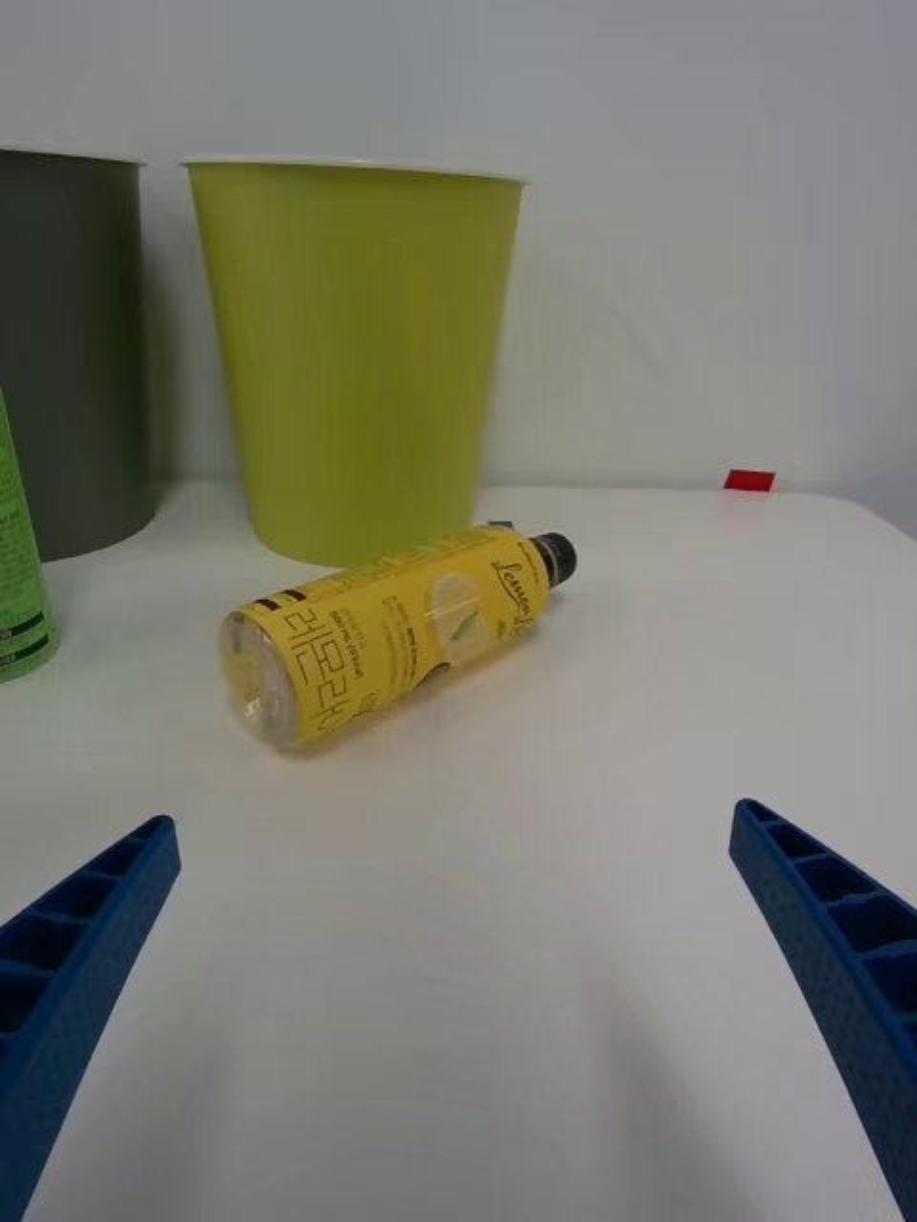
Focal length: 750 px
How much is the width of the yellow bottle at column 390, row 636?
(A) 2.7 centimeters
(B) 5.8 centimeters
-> (B) 5.8 centimeters
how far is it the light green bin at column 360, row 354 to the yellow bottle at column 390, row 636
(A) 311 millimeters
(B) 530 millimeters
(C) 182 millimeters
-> (C) 182 millimeters
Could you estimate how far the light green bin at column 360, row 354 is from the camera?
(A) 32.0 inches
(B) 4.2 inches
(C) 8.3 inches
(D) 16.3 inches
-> (D) 16.3 inches
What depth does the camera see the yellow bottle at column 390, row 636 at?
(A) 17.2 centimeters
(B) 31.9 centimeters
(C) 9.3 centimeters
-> (B) 31.9 centimeters
